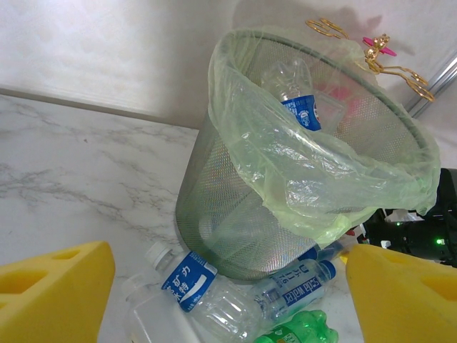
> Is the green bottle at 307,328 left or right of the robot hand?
Right.
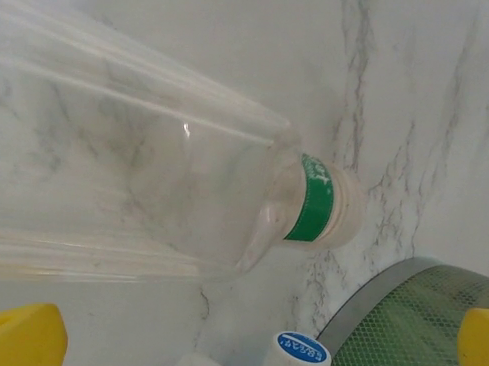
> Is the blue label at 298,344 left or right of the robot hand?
Right.
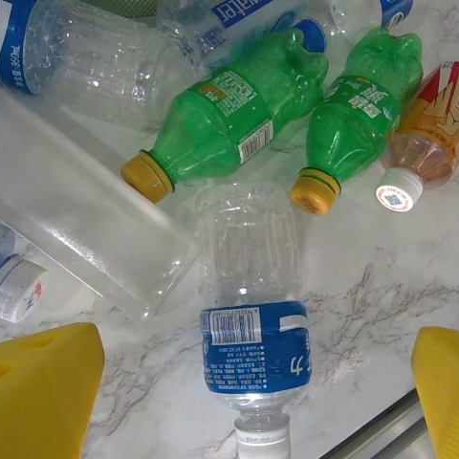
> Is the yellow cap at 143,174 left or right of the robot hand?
Left.
